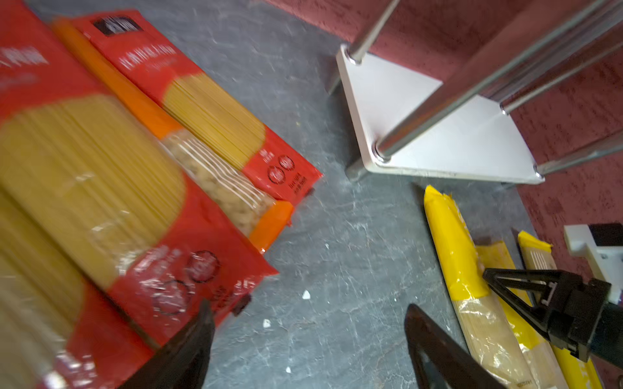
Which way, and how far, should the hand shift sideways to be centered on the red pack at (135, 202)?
Should be 4.6 inches to the left.

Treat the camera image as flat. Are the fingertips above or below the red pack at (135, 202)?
The fingertips appear below the red pack at (135, 202) in the camera image.

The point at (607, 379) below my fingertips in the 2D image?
Yes.

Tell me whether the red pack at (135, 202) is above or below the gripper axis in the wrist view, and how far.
It's 0.6 inches up.

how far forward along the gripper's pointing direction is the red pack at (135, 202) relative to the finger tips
2.8 inches along the approach axis.

